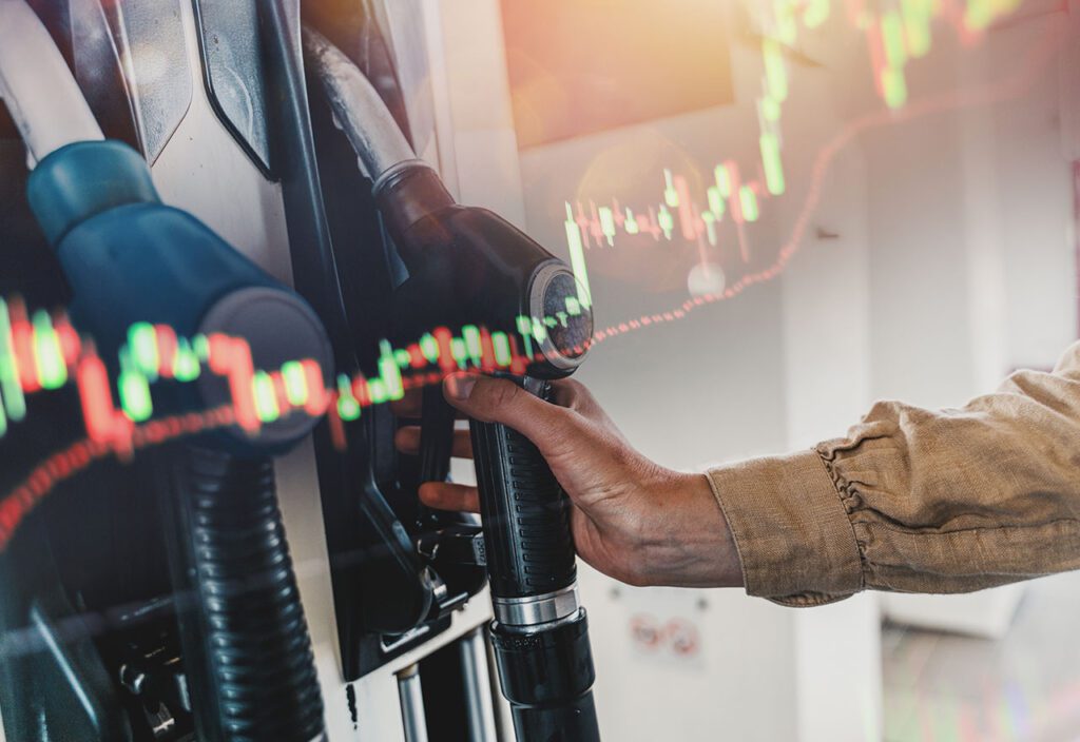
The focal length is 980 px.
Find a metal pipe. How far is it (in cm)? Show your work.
Position in the image: (358, 109)
Edge pixels: (306, 26), (396, 170)
Size in pixels = √((396 - 306)² + (170 - 26)²) = 170 px
Physical size ≈ 9.3 cm
Depth = focal length × physical size / size in pixels = 980 × 9.3 / 170 = 53.6 cm
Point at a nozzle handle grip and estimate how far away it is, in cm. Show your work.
Position in the image: (522, 511)
Edge pixels: (515, 379), (539, 593)
Size in pixels = √((539 - 515)² + (593 - 379)²) = 215 px
Physical size ≈ 11.6 cm
Depth = focal length × physical size / size in pixels = 980 × 11.6 / 215 = 52.9 cm
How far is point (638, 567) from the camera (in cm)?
62.7
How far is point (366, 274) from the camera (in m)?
0.548
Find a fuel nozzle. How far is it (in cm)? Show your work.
Position in the image: (483, 271)
Edge pixels: (374, 187), (584, 353)
Size in pixels = √((584 - 374)² + (353 - 187)²) = 268 px
Physical size ≈ 13.8 cm
Depth = focal length × physical size / size in pixels = 980 × 13.8 / 268 = 50.5 cm
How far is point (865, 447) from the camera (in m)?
0.636
